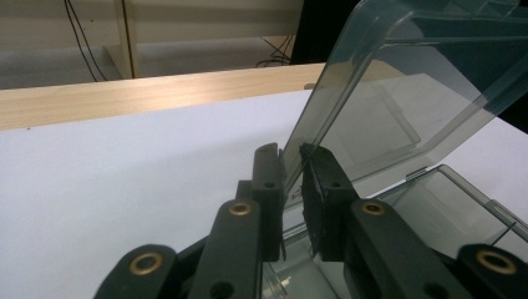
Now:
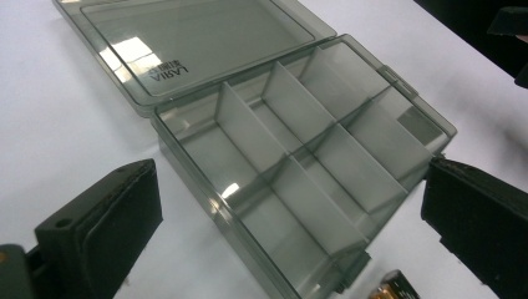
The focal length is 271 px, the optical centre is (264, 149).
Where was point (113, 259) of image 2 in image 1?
on the gripper
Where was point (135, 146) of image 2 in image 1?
hidden
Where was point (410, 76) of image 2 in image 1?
[517, 204]
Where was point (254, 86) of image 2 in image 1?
hidden
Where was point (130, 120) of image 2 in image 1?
hidden
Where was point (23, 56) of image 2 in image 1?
[146, 177]
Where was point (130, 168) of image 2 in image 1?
on the gripper
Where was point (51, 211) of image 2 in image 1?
out of view
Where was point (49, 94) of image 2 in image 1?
[161, 215]
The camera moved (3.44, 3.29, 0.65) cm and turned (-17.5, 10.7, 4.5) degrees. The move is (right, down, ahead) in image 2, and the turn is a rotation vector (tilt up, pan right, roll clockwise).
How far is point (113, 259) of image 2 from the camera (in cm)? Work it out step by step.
Same point in image 1: it moves with the camera, so can't triangulate
Depth ≈ 6.4 cm
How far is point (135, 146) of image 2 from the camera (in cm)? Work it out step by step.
Same point in image 1: hidden, so can't triangulate
Depth ≈ 17.6 cm
